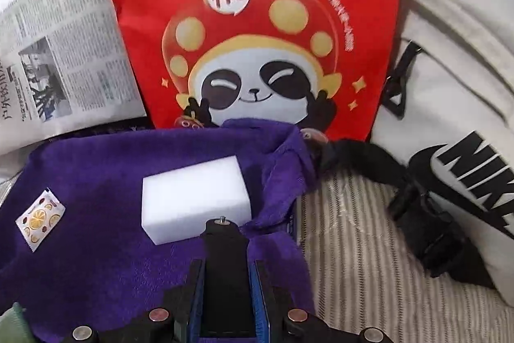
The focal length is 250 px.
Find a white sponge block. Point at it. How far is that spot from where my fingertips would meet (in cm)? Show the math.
Where the fingertips would meet: pixel (230, 272), depth ≈ 12.9 cm
White sponge block: pixel (196, 197), depth ≈ 18.2 cm
Ahead = object depth - fingertip depth = 18.2 - 12.9 = 5.3 cm
Right of the fingertips ≈ -2.5 cm
Down from the fingertips ≈ -4.1 cm
Total distance = √(ahead² + right² + down²) = √(5.3² + (-2.5)² + (-4.1)²) = 7.2 cm
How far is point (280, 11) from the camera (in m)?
0.140
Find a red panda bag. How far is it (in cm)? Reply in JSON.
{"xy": [255, 27], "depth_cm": 15.4}
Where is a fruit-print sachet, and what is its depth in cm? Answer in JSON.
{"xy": [40, 219], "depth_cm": 22.8}
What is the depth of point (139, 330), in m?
0.068
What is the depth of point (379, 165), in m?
0.202
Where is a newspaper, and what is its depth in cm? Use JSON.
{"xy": [59, 68], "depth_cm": 19.8}
